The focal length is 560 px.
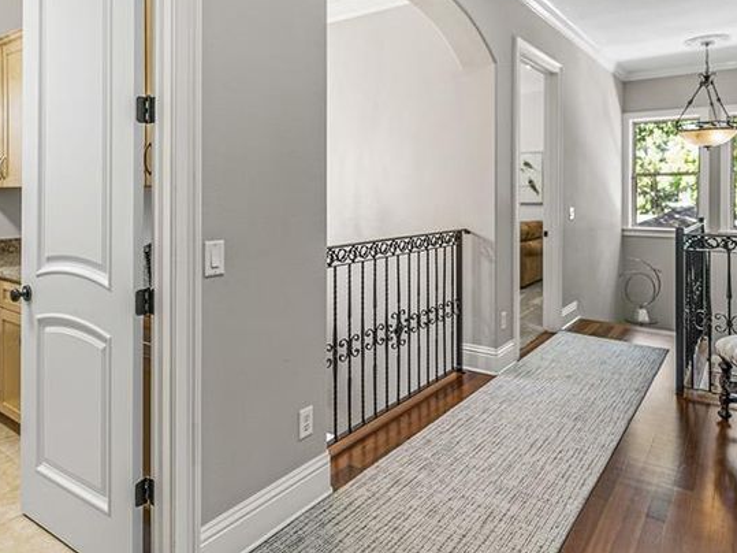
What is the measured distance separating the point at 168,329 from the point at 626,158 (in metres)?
6.17

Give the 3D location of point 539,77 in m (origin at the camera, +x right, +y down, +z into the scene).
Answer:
(2.32, -2.69, 7.10)

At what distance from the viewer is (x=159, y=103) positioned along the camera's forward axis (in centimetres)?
170

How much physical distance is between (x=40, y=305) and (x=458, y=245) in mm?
2532

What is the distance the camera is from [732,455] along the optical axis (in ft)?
8.95

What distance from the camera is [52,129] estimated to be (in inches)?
80.2

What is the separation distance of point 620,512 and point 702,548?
1.02 feet

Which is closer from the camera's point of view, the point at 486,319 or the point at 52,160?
the point at 52,160

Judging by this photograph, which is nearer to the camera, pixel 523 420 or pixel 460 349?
pixel 523 420

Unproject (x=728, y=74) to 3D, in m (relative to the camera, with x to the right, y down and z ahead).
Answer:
(4.02, -2.24, 5.69)

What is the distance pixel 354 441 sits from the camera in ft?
10.00

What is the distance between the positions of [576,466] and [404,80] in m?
2.99

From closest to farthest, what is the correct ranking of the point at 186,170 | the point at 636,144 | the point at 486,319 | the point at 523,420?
the point at 186,170 → the point at 523,420 → the point at 486,319 → the point at 636,144

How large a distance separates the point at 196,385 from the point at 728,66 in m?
6.45

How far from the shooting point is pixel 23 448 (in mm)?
2375

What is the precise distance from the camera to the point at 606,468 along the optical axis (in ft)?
8.71

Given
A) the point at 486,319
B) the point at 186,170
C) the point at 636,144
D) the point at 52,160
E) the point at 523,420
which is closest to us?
the point at 186,170

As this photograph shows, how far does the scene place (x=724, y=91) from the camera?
5.72 metres

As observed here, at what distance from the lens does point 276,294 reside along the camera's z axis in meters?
2.15

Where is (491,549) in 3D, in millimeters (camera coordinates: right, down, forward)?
(447, 942, 2119)

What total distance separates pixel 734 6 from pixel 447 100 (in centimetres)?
254

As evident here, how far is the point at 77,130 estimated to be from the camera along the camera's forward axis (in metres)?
1.94

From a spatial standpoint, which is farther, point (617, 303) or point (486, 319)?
point (617, 303)
